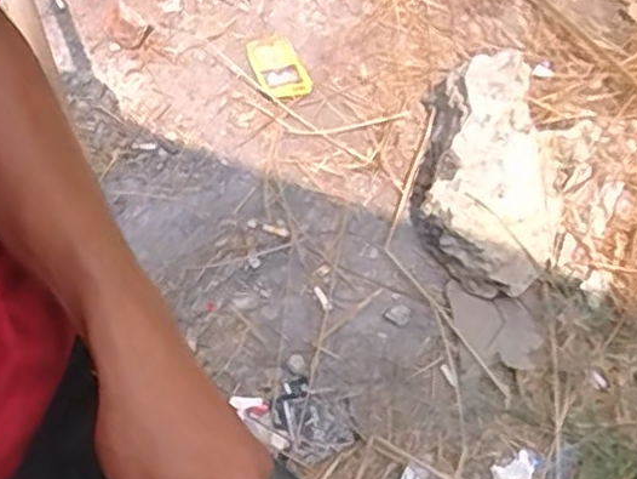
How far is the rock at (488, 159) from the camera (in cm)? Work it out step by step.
Edges: (461, 65), (516, 298)
Real size: about 29.5 cm
Apparent size = sqrt((516 - 461)^2 + (298 - 65)^2) = 239 px
Focal length: about 770 px
Distance = focal length * real size / apparent size = 770 * 29.5 / 239 = 95.0 cm
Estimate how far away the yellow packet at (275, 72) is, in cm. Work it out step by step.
Edges: (266, 38), (293, 99)
Real size: about 9.1 cm
Apparent size = sqrt((293 - 266)^2 + (99 - 38)^2) = 67 px
Distance = focal length * real size / apparent size = 770 * 9.1 / 67 = 104.6 cm
